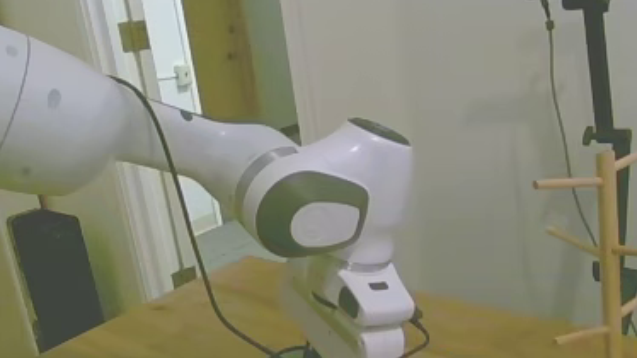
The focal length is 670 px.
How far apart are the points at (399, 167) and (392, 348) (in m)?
0.17
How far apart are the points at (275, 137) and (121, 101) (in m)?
0.19
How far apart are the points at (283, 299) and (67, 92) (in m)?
0.41
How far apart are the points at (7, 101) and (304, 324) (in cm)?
41.9
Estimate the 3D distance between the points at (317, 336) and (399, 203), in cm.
18.1
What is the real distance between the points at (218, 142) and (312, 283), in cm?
17.2
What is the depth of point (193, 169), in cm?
65.5
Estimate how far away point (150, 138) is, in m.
0.61
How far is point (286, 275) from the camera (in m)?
0.78
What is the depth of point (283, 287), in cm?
78.8
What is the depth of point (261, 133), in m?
0.66
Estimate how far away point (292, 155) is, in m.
0.61
